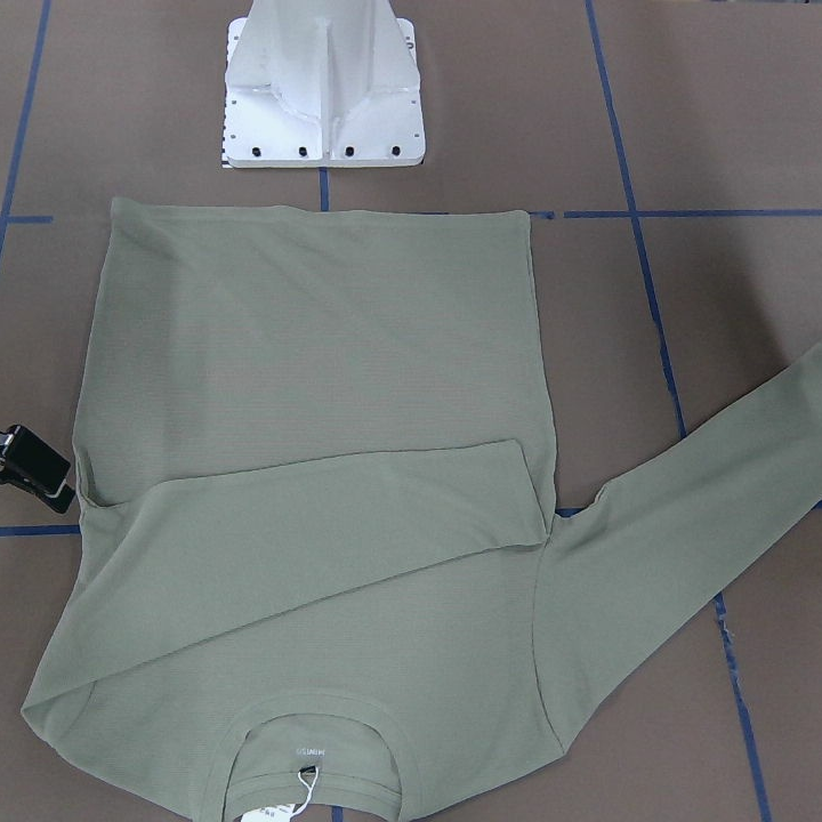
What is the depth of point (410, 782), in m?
0.73
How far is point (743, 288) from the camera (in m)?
0.98
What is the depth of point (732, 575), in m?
0.82
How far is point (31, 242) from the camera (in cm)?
96.5
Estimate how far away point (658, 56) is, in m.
1.14
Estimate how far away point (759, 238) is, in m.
1.01
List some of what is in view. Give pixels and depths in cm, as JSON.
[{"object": "white shirt price tag", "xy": [274, 812], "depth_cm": 71.6}]
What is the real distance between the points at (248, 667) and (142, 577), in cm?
14.2
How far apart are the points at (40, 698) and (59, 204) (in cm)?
59.0
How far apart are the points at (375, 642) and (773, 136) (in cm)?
88.0
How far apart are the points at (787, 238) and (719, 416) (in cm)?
29.1
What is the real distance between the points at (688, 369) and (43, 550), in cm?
74.5
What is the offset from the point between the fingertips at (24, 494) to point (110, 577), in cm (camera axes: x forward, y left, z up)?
10.7, -3.6, -9.2
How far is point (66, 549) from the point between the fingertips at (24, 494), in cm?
15.6
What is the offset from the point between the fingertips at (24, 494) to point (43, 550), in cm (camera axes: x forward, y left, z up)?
13.7, 4.2, -7.1
